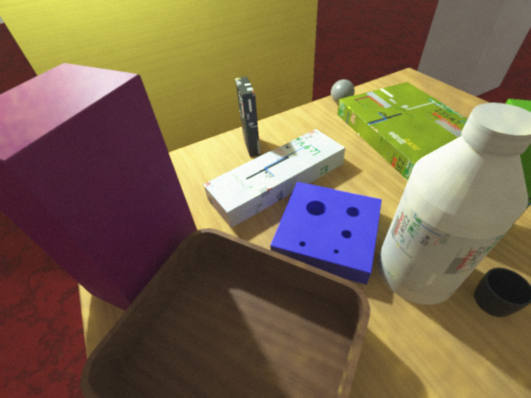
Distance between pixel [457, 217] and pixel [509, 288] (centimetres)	12.3 centimetres
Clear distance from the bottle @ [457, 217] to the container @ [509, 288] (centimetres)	1.1 centimetres
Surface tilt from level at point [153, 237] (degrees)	90 deg
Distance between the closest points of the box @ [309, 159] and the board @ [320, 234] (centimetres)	0.4 centimetres
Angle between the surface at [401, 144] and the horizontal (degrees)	1 deg
